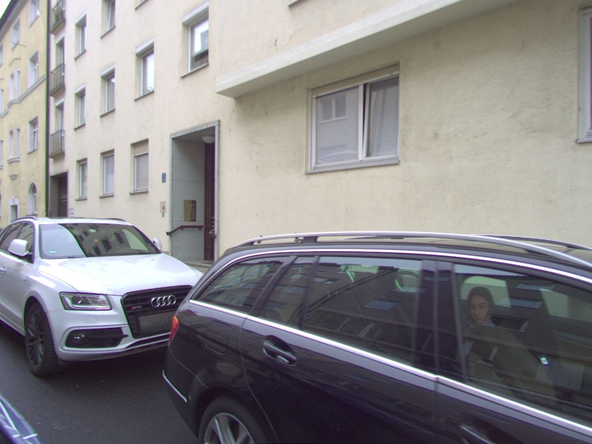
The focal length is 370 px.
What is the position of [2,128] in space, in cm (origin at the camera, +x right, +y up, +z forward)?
(-1902, 590, 2375)

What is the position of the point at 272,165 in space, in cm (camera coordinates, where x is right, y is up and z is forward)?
(-47, 110, 744)

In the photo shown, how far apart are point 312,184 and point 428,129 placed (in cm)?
221

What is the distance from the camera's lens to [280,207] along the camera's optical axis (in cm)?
727

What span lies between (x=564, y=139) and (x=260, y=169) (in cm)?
510

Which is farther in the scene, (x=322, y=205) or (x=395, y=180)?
(x=322, y=205)

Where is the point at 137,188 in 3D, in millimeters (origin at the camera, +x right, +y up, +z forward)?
(-5011, 1040, 11627)

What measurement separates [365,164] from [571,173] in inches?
110

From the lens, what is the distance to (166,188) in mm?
10095

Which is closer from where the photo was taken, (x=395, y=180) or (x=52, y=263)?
(x=52, y=263)

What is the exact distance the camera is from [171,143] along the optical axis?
32.3 ft

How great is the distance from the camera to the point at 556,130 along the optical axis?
435cm

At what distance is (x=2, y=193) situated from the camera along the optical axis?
23570 millimetres

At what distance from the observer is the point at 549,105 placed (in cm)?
442

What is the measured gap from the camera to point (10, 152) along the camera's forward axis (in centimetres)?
2166

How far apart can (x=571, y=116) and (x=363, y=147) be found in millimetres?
2823

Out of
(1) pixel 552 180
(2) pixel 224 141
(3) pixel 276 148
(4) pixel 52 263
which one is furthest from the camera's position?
(2) pixel 224 141

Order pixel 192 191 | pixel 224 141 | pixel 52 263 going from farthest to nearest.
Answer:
pixel 192 191 > pixel 224 141 > pixel 52 263

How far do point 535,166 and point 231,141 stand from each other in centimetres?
586

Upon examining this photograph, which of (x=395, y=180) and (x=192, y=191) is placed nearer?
(x=395, y=180)

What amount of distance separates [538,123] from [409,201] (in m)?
1.84

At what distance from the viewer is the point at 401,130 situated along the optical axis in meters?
5.90

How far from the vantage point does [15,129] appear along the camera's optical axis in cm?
2097
